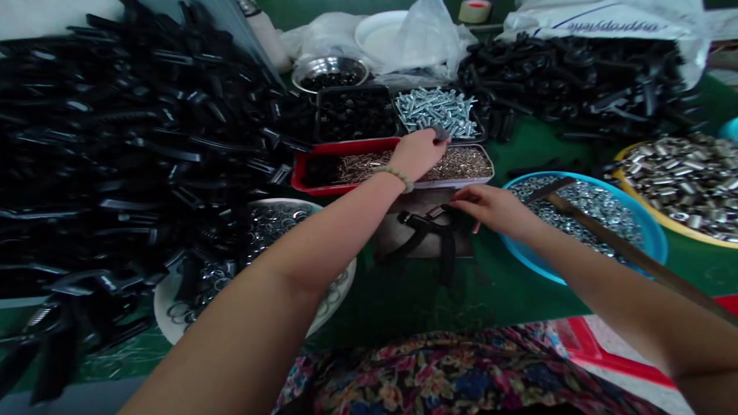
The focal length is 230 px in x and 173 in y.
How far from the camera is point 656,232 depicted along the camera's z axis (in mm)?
329

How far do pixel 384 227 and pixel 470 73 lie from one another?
52.1 cm

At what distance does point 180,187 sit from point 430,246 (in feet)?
1.276

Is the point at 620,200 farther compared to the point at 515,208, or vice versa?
the point at 620,200

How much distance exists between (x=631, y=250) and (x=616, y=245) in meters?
0.016

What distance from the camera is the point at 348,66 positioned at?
53.3 centimetres

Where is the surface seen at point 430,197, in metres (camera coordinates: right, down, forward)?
(0.112, -0.024, 0.403)

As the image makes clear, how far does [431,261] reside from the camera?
1.200 ft

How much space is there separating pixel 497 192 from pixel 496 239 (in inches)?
4.93

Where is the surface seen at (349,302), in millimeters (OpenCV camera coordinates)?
(-25, 175, 358)

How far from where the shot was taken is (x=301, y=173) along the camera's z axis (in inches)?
16.24

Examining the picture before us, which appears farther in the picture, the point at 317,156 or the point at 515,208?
the point at 317,156

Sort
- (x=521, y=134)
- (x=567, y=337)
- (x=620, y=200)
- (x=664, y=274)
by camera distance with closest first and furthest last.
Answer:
(x=664, y=274)
(x=620, y=200)
(x=521, y=134)
(x=567, y=337)

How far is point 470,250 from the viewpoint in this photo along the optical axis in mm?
362

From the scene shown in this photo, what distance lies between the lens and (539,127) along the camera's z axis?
1.483 feet

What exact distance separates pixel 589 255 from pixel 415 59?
0.590 metres

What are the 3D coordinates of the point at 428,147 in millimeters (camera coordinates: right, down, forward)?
(85, -113, 310)

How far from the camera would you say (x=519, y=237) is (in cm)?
28.1

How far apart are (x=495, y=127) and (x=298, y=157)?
416 millimetres

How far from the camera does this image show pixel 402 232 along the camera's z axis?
37.8 centimetres

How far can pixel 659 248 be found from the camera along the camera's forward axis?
32.1cm

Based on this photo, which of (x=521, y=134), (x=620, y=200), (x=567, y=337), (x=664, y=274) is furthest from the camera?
(x=567, y=337)

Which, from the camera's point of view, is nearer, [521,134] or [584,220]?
[584,220]
